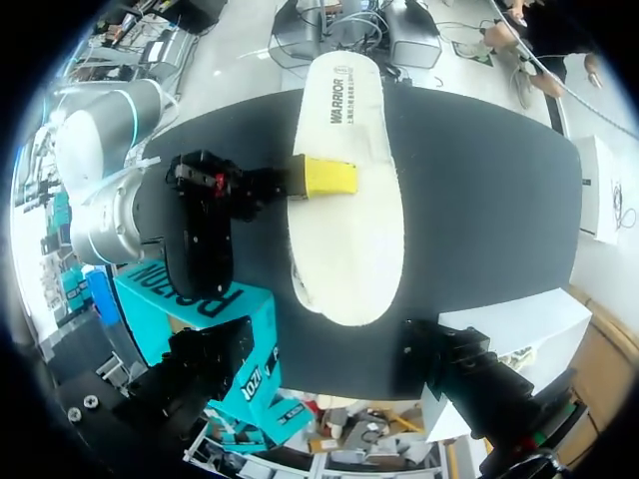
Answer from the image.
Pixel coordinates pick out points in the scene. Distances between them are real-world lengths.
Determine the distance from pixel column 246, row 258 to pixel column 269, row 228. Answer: 82mm
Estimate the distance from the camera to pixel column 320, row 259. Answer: 150mm
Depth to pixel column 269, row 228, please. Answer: 360mm
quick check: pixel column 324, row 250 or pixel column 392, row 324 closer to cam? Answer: pixel column 324, row 250
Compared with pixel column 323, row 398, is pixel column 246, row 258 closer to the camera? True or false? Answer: true
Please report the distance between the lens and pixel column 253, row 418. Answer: 307mm
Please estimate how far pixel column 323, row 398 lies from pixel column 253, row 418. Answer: 1143mm
